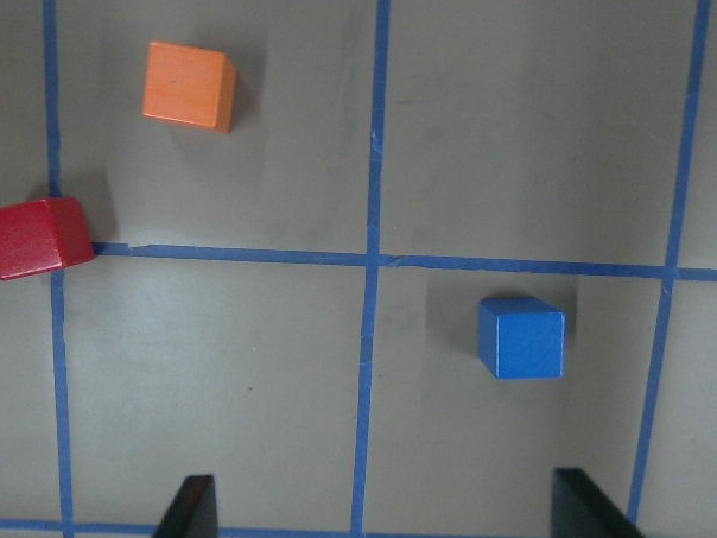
(1) Treating the picture as a map oriented with north at the top, which is further south: the red block at (37,236) or the blue block at (520,329)?
[A] the blue block
[B] the red block
Solution: A
(2) Suppose the blue block at (520,329) stays put and the red block at (37,236) gets nudged away from it. Seen from the camera, does the red block at (37,236) slide right or left?
[A] right
[B] left
Solution: B
(3) Plotting raw top-origin pixel (x, y) centers on a standard y-up chart, which point sits nearer the chart's top, the blue block at (520,329) or the red block at (37,236)?
[A] the red block
[B] the blue block
Solution: B
(4) To push the red block at (37,236) toward the gripper, which side of it should your hand go on, left or right, as seen from the camera?
[A] right
[B] left
Solution: B
(5) If the blue block at (520,329) slid a bit leftward in the camera's view, would the room between it and the gripper become smaller or larger?
[A] larger
[B] smaller
Solution: B
